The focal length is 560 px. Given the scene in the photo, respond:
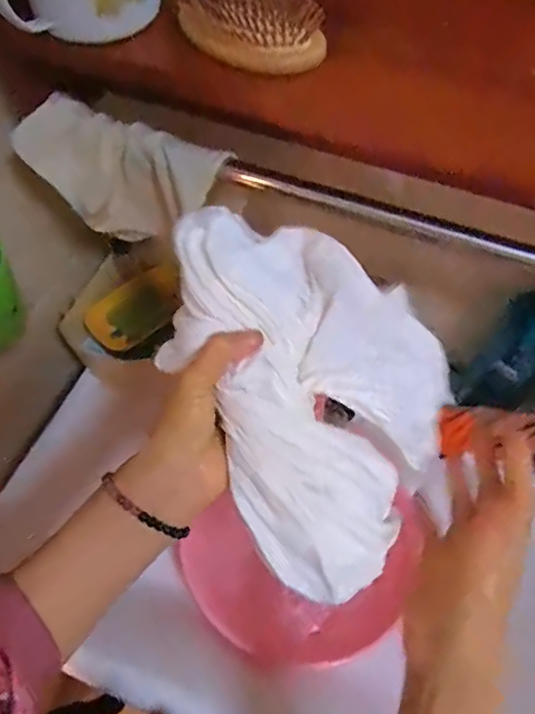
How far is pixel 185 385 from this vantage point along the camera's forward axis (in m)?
0.341

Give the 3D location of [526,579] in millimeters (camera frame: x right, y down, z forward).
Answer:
(267, 230, 575)

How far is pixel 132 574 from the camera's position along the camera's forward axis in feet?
1.134

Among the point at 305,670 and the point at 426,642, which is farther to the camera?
the point at 305,670

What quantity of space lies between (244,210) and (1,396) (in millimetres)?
384

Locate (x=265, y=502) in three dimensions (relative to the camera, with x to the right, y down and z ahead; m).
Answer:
(-0.001, 0.087, 0.332)

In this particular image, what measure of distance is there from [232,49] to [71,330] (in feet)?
1.305

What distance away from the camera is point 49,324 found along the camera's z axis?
2.087 feet

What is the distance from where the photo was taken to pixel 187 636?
0.630m

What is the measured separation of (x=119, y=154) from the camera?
431 millimetres

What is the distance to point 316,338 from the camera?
1.176ft

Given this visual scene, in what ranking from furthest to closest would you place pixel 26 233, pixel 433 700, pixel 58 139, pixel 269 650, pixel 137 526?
pixel 269 650
pixel 26 233
pixel 58 139
pixel 137 526
pixel 433 700

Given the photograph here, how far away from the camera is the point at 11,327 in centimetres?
50.7

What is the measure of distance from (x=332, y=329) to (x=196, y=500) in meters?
0.138

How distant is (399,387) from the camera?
36.5 cm

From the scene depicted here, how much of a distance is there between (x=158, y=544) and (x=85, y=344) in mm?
376

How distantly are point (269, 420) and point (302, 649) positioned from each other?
38.7 centimetres

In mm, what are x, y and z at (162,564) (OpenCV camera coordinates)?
(-123, 244, 656)

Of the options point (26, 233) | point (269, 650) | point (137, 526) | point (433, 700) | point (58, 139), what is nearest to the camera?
point (433, 700)

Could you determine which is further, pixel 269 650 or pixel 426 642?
pixel 269 650

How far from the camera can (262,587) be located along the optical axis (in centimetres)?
64.3

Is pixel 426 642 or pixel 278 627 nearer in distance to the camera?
pixel 426 642

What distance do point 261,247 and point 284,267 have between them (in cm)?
2.0
